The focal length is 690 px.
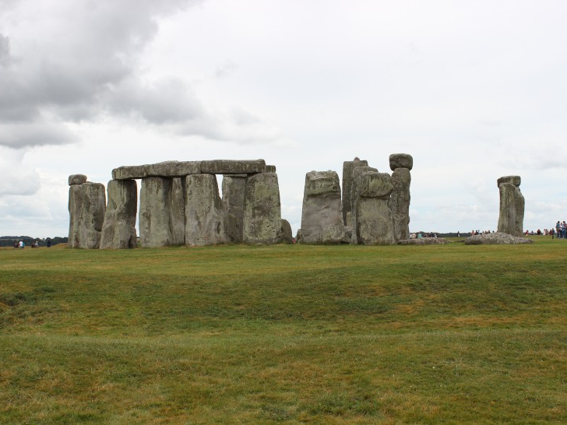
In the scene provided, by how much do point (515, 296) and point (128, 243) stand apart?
20895 millimetres

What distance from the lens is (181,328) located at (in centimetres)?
1580

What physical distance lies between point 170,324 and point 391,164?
21904 millimetres

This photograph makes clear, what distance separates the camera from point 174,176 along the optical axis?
3249 centimetres

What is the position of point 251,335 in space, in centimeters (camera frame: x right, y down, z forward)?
(-70, 266, 1496)

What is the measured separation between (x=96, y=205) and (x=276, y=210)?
10.2 meters

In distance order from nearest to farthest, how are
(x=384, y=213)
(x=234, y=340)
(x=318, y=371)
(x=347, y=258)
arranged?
(x=318, y=371) < (x=234, y=340) < (x=347, y=258) < (x=384, y=213)

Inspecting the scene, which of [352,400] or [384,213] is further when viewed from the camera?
[384,213]

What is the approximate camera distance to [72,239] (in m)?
37.6

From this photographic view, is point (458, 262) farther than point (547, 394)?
Yes

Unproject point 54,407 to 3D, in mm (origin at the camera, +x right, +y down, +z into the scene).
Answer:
(-3400, 2902, 10269)

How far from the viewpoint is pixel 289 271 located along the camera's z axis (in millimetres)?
20734

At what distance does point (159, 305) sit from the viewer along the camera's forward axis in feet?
57.0

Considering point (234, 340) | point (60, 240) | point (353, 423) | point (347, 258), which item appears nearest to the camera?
point (353, 423)

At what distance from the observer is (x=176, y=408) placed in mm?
10404

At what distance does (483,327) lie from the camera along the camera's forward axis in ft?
51.0

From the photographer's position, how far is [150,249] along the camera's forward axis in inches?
1213

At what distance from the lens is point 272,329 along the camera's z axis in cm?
1545

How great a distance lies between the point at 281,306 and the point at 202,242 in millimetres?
14740

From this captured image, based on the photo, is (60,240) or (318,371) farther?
(60,240)

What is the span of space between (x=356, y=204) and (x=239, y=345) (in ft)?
60.4

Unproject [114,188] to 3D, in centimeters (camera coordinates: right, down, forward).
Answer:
(-817, -115, 3347)

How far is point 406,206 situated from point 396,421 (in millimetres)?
26347
